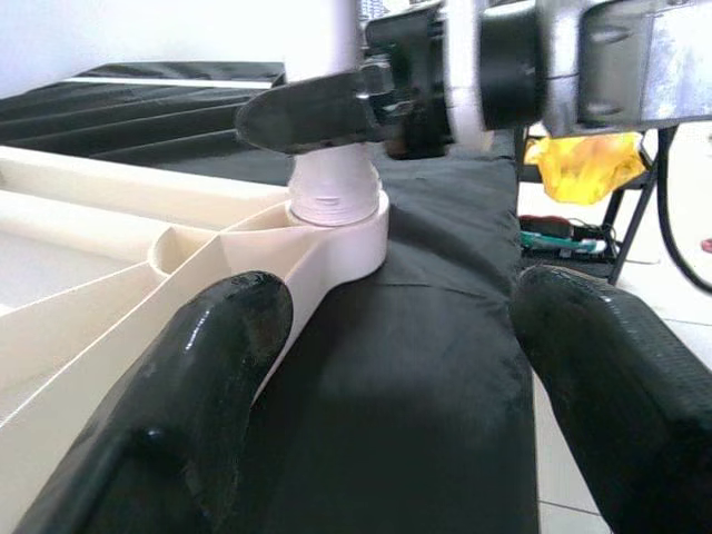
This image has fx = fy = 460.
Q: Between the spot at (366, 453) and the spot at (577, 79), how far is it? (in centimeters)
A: About 16.3cm.
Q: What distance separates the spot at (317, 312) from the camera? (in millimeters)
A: About 259mm.
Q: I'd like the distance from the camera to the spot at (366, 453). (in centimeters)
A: About 18.6cm.
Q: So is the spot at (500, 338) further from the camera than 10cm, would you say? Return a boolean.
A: True
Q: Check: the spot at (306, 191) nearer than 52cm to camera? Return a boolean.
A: True
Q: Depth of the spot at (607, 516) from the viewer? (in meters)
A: About 0.069m.
